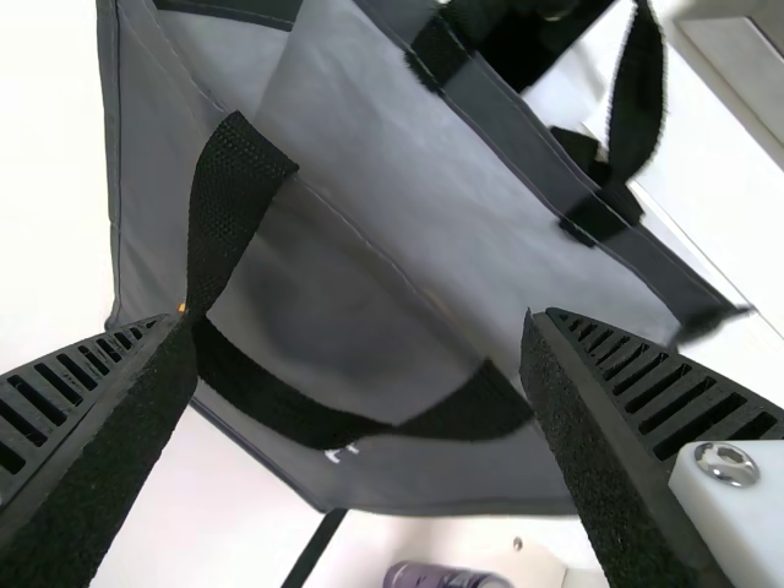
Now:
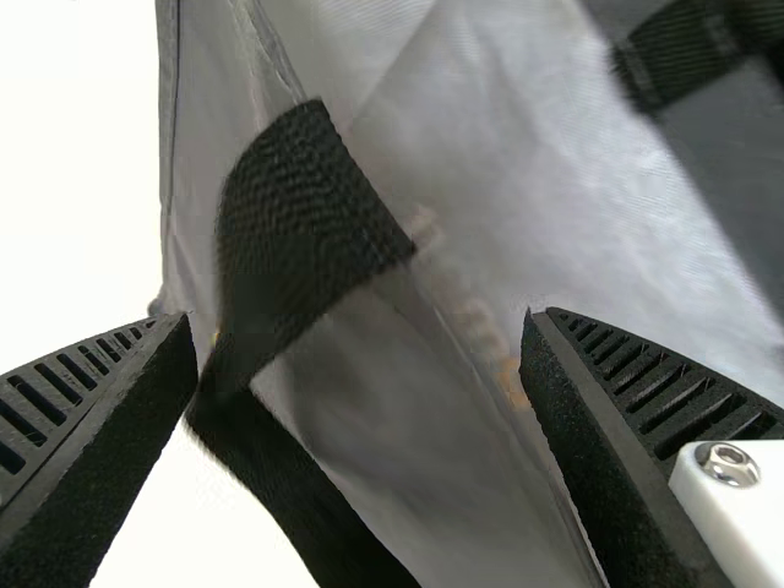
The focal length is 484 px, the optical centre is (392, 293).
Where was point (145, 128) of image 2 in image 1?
[62, 169]
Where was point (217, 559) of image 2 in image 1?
[217, 520]
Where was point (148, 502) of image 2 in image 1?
[146, 487]
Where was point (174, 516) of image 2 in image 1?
[171, 494]
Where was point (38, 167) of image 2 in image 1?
out of view
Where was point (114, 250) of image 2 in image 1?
[61, 282]
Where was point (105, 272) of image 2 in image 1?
[58, 303]
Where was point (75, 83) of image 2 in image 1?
out of view
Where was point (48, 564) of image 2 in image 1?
on the gripper
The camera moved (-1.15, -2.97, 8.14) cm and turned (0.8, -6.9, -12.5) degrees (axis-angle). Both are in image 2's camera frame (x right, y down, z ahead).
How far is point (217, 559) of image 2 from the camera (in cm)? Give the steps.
Same point in image 1: (217, 520)
Lens distortion: small
Corrected for the turn = (217, 520) rotated by (-0.8, 6.9, 12.5) degrees = (236, 483)
Disparity in y = 483 - 559 = -76 px
Pixels from centre = 483 - 293 = 190 px
Depth = (focal length × move down - pixels from centre × move ahead) / disparity = (484 × (-2.97) - 190 × 8.14) / (-76) = (-1437.48 - 1546.6) / (-76) = -2984.08 / (-76) = 39.3 cm
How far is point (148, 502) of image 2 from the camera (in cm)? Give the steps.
Same point in image 1: (146, 487)
Lens distortion: small
Corrected for the turn = (146, 487) rotated by (-0.8, 6.9, 12.5) degrees = (180, 435)
Disparity in y = 435 - 502 = -67 px
Pixels from centre = 435 - 293 = 142 px
Depth = (focal length × move down - pixels from centre × move ahead) / disparity = (484 × (-2.97) - 142 × 8.14) / (-67) = (-1437.48 - 1155.88) / (-67) = -2593.36 / (-67) = 38.7 cm
